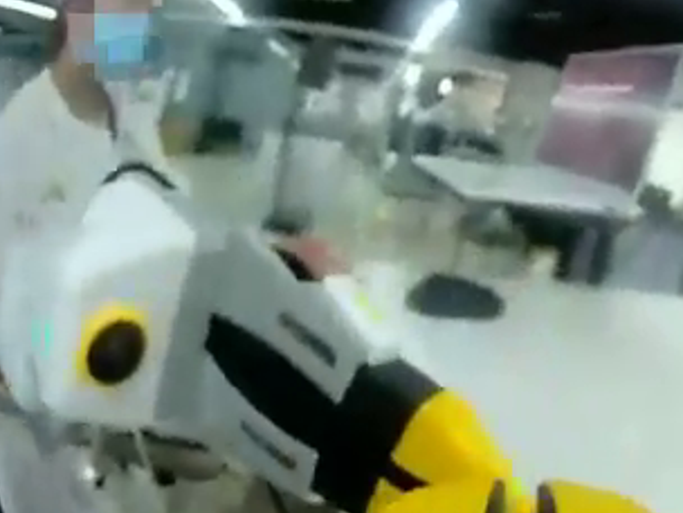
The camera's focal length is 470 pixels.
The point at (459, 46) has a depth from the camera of 4.64 m.
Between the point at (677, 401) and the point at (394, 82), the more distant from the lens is the point at (394, 82).
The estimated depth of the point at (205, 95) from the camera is 4.28 m.
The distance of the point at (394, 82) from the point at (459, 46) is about 0.79 m.
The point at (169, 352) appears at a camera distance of 0.15 m.
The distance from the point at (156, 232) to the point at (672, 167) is 4.89 m.
